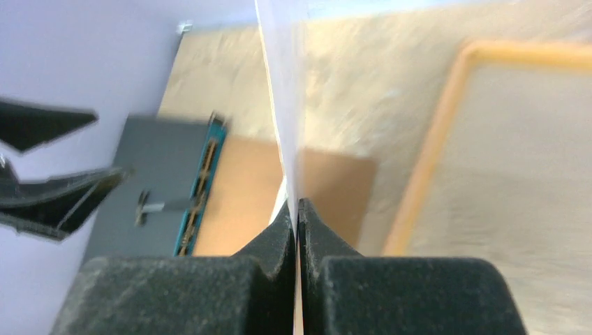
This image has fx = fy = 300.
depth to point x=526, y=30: 37.9 cm
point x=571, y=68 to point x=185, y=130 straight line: 59.5 cm
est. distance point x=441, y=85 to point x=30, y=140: 48.0 cm
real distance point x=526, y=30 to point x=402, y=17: 16.6 cm
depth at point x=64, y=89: 61.2 cm
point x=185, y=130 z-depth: 59.3 cm
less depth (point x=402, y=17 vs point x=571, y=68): point x=571, y=68
